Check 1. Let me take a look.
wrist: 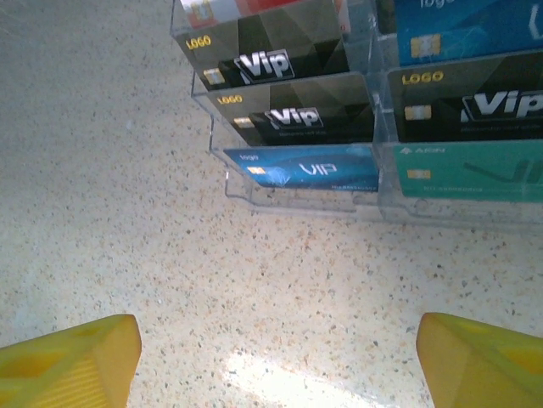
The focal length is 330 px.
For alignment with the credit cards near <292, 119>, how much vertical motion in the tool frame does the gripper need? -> up 0.035 meters
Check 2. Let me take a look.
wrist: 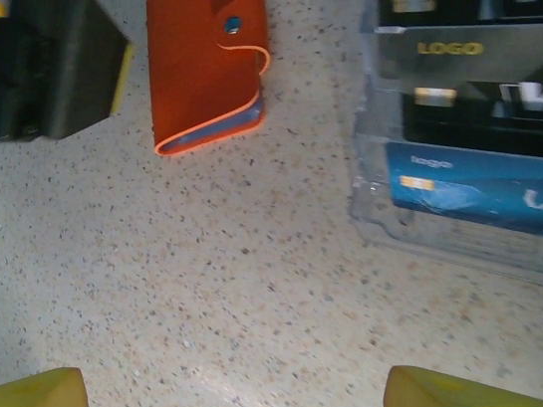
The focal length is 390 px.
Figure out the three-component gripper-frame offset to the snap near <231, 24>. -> left 0.001 meters, then up 0.085 meters, then forward 0.168 meters
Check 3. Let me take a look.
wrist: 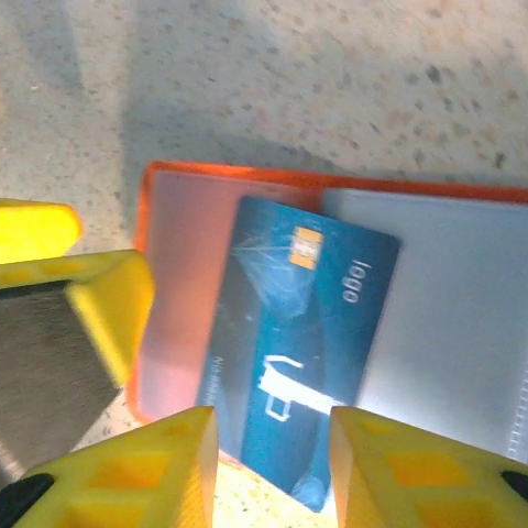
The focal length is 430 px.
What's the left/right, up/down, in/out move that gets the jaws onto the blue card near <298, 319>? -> right 0.008 meters, then up 0.002 meters, then forward 0.039 meters
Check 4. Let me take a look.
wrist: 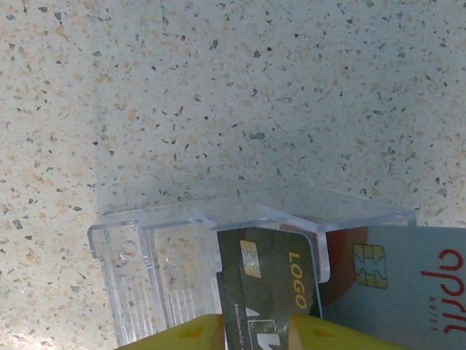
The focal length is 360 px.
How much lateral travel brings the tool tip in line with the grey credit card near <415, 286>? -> right 0.035 meters
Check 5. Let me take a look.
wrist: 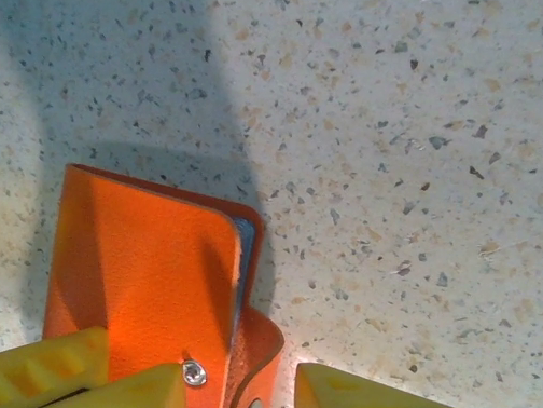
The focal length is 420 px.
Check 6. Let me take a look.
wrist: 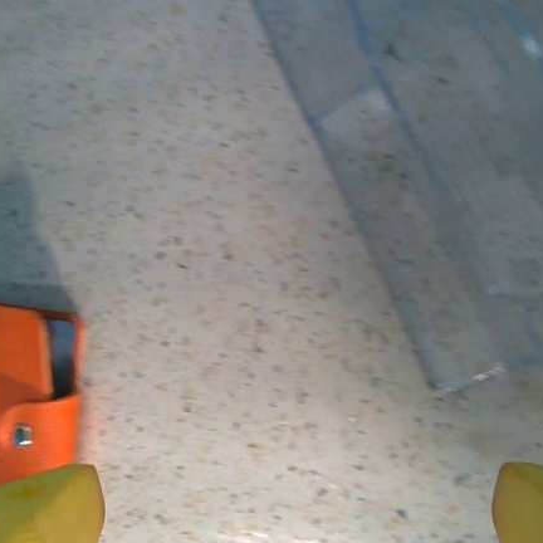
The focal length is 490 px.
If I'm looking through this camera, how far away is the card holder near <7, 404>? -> around 0.206 meters
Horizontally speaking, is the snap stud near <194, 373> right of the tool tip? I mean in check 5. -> no
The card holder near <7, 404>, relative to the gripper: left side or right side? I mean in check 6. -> left
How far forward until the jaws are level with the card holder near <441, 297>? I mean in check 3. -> around 0.028 meters
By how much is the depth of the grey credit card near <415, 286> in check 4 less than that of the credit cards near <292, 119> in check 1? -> 0.102 meters
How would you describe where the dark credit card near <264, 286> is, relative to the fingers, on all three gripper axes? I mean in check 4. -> right 0.002 meters, then up 0.004 meters, then forward 0.013 meters
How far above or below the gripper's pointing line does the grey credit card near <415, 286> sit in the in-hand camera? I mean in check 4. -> up 0.020 meters
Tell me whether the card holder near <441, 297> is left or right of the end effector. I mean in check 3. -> right
